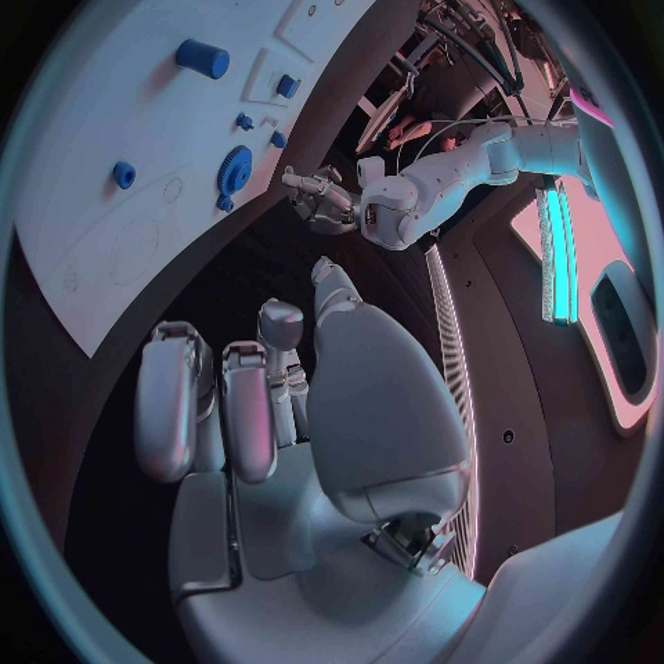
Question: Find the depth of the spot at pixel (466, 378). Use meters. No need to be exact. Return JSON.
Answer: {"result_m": 1.3}

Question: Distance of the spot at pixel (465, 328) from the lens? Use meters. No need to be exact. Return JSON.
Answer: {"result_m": 1.5}

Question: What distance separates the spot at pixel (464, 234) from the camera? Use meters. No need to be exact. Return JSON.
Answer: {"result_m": 2.1}

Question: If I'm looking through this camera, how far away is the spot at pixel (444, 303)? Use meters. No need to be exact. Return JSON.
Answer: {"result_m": 1.9}

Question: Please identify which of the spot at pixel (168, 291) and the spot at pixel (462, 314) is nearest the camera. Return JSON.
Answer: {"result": "spot at pixel (168, 291)"}

